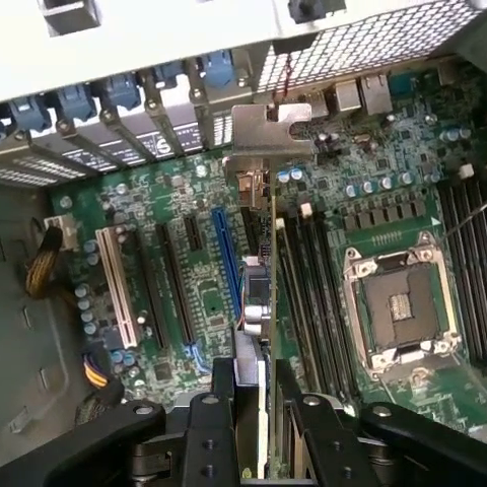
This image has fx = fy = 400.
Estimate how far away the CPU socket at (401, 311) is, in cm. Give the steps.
Actual span ≈ 8.0 cm
Edges: (389, 253), (412, 361)
Span in the image = √((412 - 389)² + (361 - 253)²) = 110 px
Depth = focal length · actual span / span in the image = 400 · 8.0 / 110 = 29.1 cm
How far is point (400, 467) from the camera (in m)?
0.09
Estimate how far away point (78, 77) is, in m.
0.13
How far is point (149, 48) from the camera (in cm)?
13.4
